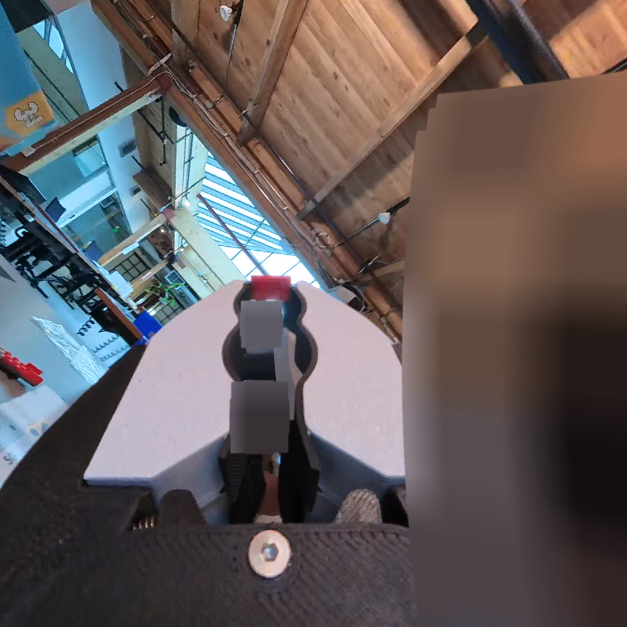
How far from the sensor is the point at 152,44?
394.7 centimetres

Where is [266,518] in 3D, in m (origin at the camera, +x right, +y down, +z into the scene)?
(-0.038, 0.161, 0.276)

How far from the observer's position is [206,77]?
4340 mm

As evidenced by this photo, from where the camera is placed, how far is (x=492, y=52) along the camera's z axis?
234.9 cm

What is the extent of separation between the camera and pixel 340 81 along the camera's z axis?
318.6cm

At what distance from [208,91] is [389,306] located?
364.2 cm

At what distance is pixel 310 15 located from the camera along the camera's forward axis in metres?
2.94

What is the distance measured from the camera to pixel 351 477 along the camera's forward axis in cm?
6.7

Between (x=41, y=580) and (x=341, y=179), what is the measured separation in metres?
3.94

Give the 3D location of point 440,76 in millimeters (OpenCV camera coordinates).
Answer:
(797, -1517, 2347)

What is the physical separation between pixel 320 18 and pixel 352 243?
2.41 m

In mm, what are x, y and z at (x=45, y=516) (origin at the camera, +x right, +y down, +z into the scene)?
(-44, 33, 53)

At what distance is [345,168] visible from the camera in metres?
3.51

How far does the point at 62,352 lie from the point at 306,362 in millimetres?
552

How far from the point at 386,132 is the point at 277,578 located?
3292 millimetres

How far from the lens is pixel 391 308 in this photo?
4803 mm

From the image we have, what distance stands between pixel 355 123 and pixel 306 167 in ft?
3.42

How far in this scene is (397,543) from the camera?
0.171 ft
